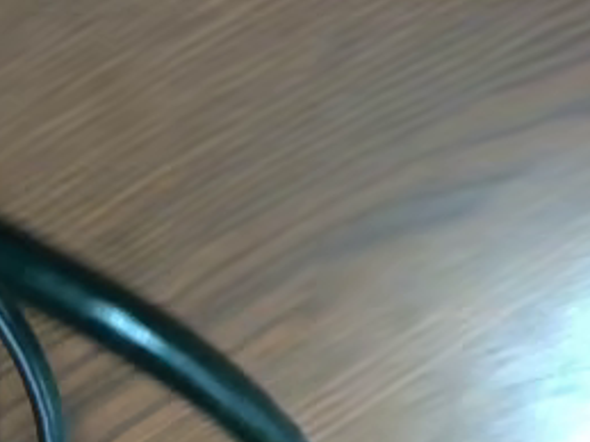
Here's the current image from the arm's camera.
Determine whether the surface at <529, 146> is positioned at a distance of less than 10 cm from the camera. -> No.
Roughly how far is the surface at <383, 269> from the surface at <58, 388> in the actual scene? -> Measured in 3D, the distance from the surface at <383, 269> to the surface at <58, 388> is 8.3 cm.
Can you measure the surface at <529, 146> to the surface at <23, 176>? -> A straight line from the surface at <529, 146> to the surface at <23, 176> would be 12.4 cm long.
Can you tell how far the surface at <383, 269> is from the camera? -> The estimated depth of the surface at <383, 269> from the camera is 18.4 cm.
